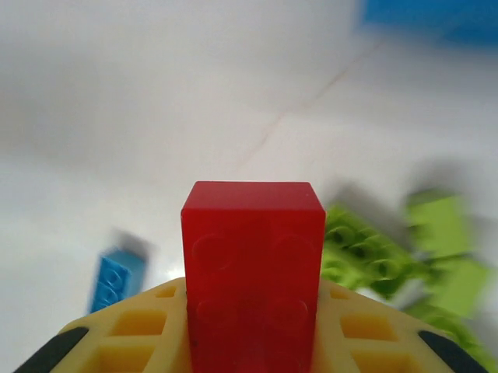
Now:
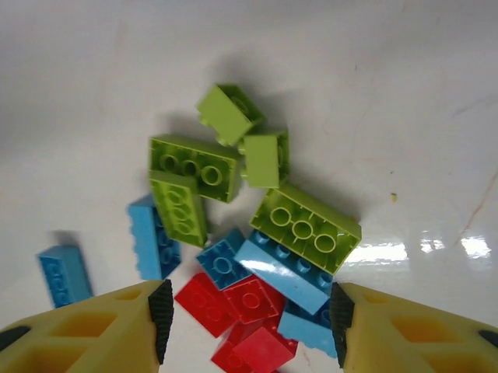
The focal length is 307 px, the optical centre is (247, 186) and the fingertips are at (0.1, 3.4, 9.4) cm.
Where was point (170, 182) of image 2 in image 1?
[338, 256]
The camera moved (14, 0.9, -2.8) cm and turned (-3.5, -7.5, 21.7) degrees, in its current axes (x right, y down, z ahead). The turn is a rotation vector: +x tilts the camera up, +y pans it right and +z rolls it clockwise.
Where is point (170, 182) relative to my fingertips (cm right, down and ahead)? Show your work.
Match in image 1: (338, 256)
Lens distortion: small
Without the rotation = (338, 256) rotated by (3.5, 7.5, -21.7) degrees = (399, 192)
Shift in x = 399 - 170 = 229 px
Pixels from centre = 399 - 247 = 152 px
Depth = (focal length × move right - pixels from centre × move ahead) / shift = (307 × 14 - 152 × (-2.8)) / 229 = (4298 - (-425.6)) / 229 = 4723.6 / 229 = 20.6 cm
Right of the camera = (x - centre x) × depth / focal length = (170 - 247) × 20.6 / 307 = -5.2 cm
Down from the camera = (y - centre y) × depth / focal length = (182 - 186) × 20.6 / 307 = -0.3 cm
From the fingertips = (right, down, depth) - fingertips = (-5.2, -0.3, 20.6) - (0.1, 3.4, 9.4) = (-5.3, -3.7, 11.2) cm
Would closing now pinch that exact spot? no
